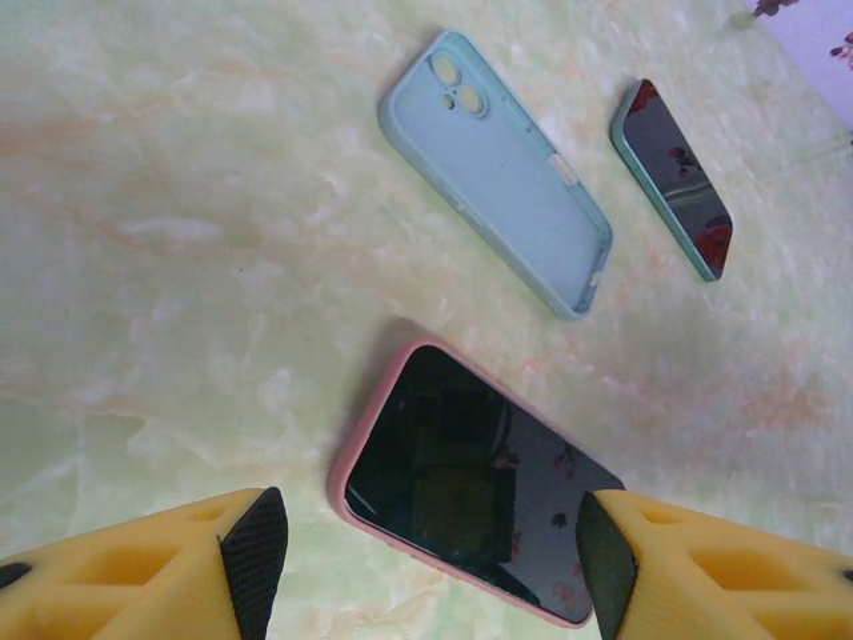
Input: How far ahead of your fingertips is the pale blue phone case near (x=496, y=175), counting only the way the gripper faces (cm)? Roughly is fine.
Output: About 20 cm
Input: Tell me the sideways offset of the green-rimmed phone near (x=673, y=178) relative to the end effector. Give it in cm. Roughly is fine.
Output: 17 cm right
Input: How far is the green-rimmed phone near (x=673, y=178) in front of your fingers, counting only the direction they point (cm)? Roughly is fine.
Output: About 30 cm
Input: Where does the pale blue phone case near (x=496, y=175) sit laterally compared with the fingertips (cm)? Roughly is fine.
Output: 3 cm right
